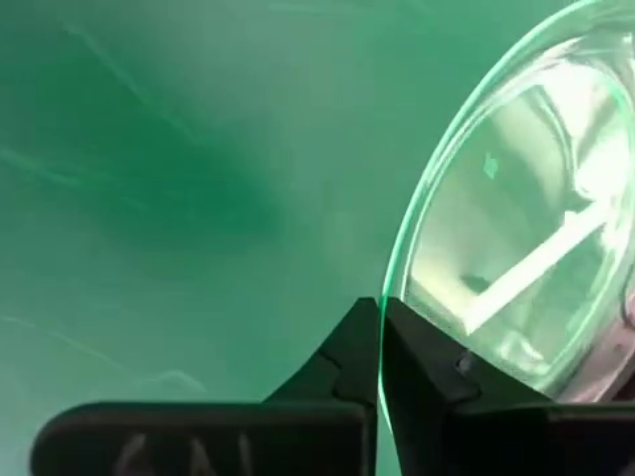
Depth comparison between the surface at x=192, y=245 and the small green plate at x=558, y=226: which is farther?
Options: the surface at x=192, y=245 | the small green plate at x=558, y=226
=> the small green plate at x=558, y=226
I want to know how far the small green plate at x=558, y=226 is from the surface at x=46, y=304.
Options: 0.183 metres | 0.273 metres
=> 0.183 metres
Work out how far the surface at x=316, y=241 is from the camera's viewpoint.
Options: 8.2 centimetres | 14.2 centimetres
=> 14.2 centimetres
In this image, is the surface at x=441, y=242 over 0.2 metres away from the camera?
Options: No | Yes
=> No
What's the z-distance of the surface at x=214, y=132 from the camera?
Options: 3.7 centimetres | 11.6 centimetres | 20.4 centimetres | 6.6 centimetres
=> 11.6 centimetres
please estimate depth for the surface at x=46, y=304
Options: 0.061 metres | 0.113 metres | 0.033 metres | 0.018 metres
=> 0.113 metres
